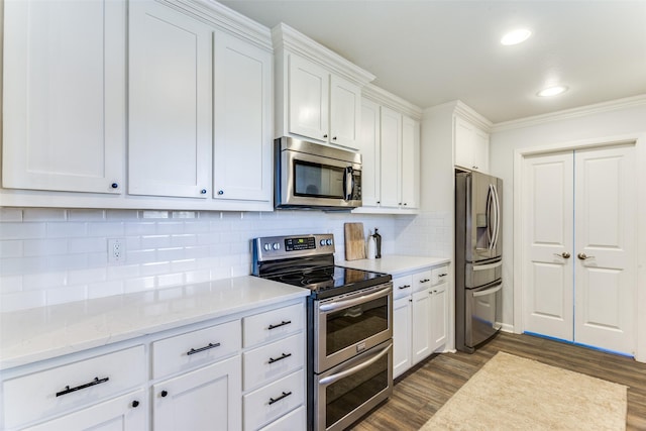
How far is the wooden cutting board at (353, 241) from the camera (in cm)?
303.7
